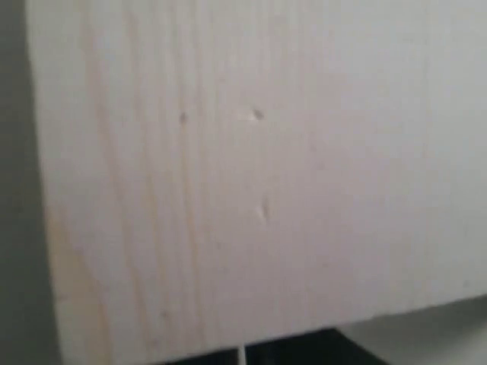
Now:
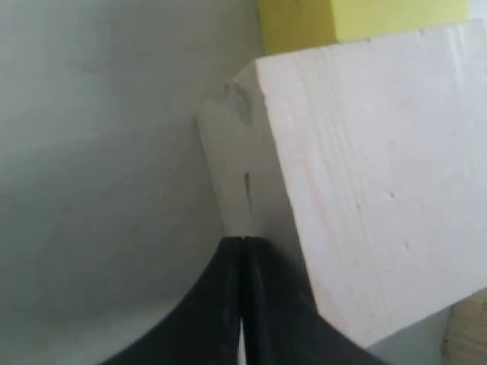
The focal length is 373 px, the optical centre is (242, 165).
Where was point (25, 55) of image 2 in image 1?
out of view
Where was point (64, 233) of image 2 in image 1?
out of view
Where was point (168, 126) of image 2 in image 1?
out of view
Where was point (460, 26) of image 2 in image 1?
out of view
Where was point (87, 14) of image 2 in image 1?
out of view
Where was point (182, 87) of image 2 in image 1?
out of view
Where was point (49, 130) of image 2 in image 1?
out of view
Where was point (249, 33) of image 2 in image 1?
out of view
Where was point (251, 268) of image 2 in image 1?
on the gripper
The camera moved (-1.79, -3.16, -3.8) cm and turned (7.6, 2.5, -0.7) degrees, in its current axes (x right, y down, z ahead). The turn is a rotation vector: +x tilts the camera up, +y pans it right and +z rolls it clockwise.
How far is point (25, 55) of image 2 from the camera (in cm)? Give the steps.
Match in image 1: out of view, so can't triangulate
Depth ≈ 14.7 cm
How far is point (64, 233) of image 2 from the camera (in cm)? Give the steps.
Match in image 1: out of view, so can't triangulate
Depth ≈ 14.9 cm
